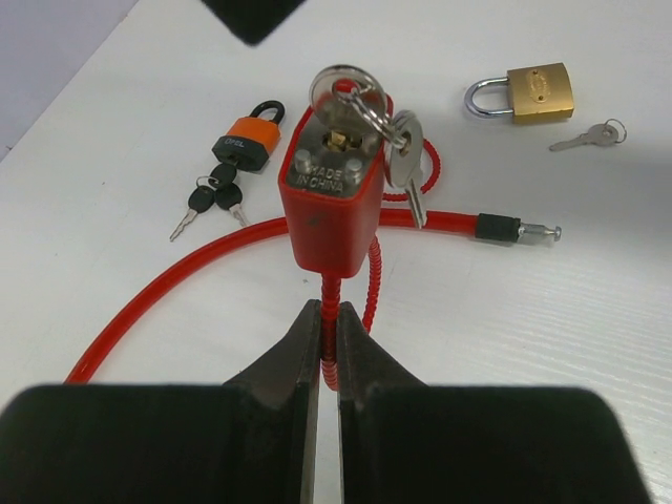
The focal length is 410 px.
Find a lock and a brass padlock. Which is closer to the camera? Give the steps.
Lock: at (246, 147), depth ≈ 32.8 cm
Brass padlock: at (540, 89), depth ≈ 29.1 cm
Compare the depths: 29.1 < 32.8
Closer to the camera: brass padlock
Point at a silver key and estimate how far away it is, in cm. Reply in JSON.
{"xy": [404, 173], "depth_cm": 8.9}
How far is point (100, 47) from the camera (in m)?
0.506
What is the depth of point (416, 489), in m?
0.029
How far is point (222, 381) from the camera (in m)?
0.267
